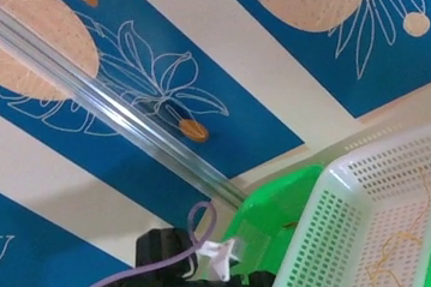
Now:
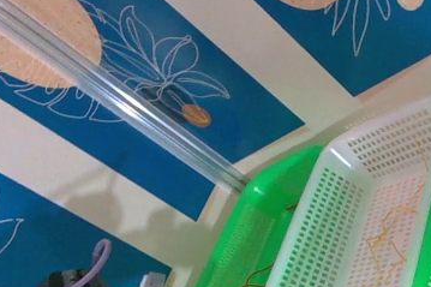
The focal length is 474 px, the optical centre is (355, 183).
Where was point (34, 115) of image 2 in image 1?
[27, 128]
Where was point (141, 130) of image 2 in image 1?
[136, 143]
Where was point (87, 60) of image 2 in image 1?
[83, 73]
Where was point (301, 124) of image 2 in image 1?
[301, 143]
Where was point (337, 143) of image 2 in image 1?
[338, 165]
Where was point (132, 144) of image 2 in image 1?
[127, 158]
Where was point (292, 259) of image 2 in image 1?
[290, 284]
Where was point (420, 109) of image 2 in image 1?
[423, 136]
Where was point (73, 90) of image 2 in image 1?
[69, 103]
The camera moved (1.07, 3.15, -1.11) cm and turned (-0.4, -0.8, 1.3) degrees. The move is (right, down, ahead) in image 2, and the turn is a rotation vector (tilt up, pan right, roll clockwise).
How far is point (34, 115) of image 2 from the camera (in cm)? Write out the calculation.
In image 1: (27, 128)
Lens distortion: too large to triangulate
Depth ≈ 80.9 cm
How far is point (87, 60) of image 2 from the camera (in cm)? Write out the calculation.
In image 1: (83, 73)
Lens distortion: small
With the camera's turn undone = (83, 73) rotated by (0.4, 0.8, -1.3) degrees = (89, 76)
Parallax in y = 76 - 60 = 16 px
Pixels from centre = 76 - 183 = -107 px
Depth = (focal length · move down - pixels from centre · move ahead) / parallax = (474 · 3.15 - (-107) · (-1.11)) / 16 = (1493.1 - 118.77) / 16 = 1374.33 / 16 = 85.9 cm
